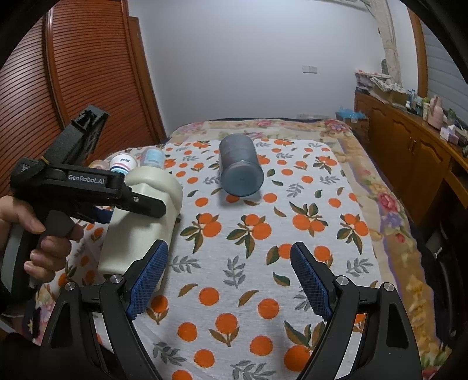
How wide should I open the fingers to get around the blue-grey tumbler seen at (240, 169)? [cm] Round it. Leave out the unit.
=> 6
Estimate the distance that separates the cream cup seen at (140, 222) and the orange-print cloth seen at (263, 233). [cm] Round it. Leave out the unit.
=> 14
